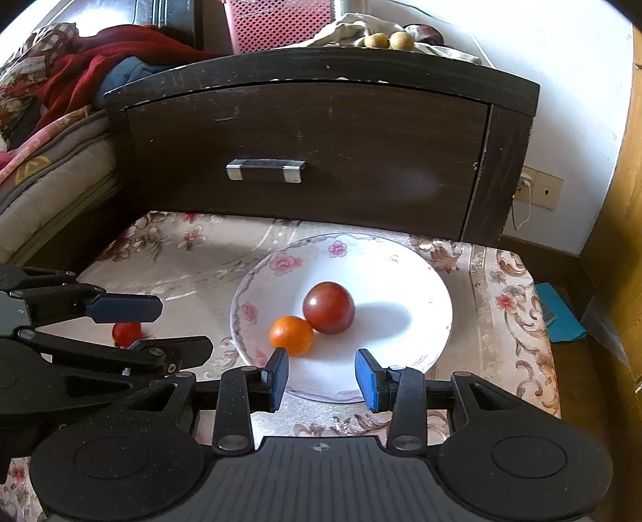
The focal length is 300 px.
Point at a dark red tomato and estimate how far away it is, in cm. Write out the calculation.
Location: (328, 305)
Edges: (312, 287), (346, 329)
Apparent size = sqrt((346 - 312)^2 + (329 - 287)^2) = 54 px
True size: about 4.3 cm
Depth = focal length * true size / apparent size = 300 * 4.3 / 54 = 23.9 cm
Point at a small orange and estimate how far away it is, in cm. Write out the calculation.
Location: (291, 332)
Edges: (272, 325), (311, 344)
Apparent size = sqrt((311 - 272)^2 + (344 - 325)^2) = 43 px
True size: about 3.4 cm
Depth = focal length * true size / apparent size = 300 * 3.4 / 43 = 23.7 cm
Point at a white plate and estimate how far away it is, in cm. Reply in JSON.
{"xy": [402, 300], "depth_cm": 26.9}
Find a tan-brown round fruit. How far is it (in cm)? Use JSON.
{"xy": [402, 40], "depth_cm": 22.2}
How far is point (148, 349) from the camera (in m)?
0.12
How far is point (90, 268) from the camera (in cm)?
33.7
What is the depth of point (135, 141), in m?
0.34
